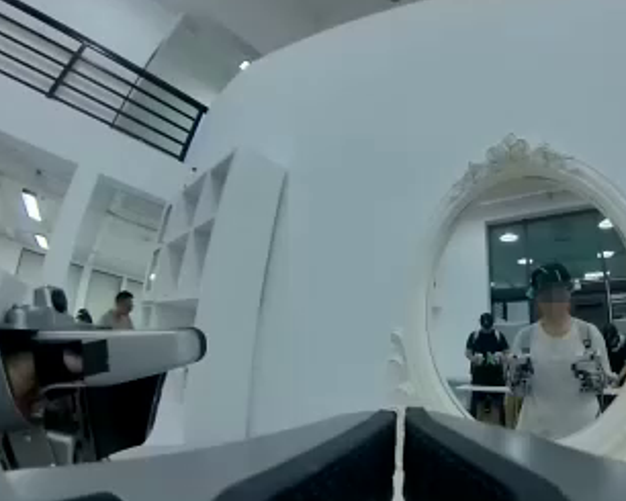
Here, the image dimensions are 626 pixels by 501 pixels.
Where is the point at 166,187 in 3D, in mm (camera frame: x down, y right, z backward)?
(-611, -1445, -3068)

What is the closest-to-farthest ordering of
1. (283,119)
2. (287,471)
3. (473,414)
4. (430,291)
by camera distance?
(287,471) < (473,414) < (430,291) < (283,119)

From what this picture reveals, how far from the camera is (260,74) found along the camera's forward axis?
7.802 feet

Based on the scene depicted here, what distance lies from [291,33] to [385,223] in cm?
384.1

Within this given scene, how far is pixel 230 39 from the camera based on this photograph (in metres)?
3.637

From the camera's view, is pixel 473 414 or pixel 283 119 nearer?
pixel 473 414

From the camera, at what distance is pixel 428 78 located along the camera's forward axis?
35.04 inches

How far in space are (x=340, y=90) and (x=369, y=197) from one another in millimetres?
655

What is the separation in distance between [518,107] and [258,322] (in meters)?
1.117

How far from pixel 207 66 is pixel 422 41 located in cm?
350.8

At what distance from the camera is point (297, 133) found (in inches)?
57.17

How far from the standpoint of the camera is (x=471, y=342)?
0.592 meters

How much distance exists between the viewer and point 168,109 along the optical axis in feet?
10.822

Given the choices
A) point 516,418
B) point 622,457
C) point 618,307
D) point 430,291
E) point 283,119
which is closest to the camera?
point 622,457

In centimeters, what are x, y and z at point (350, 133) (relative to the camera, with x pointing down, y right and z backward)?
(-43.2, 12.5, -111.3)

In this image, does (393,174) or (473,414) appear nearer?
(473,414)

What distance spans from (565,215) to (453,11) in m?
0.948

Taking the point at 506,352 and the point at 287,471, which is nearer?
the point at 287,471

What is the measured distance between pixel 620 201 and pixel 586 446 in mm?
446

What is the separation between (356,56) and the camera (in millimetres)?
1317

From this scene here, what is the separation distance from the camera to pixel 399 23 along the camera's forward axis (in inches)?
45.73

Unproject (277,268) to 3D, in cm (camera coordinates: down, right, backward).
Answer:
(6.9, -13.6, -120.1)

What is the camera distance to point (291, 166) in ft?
4.512
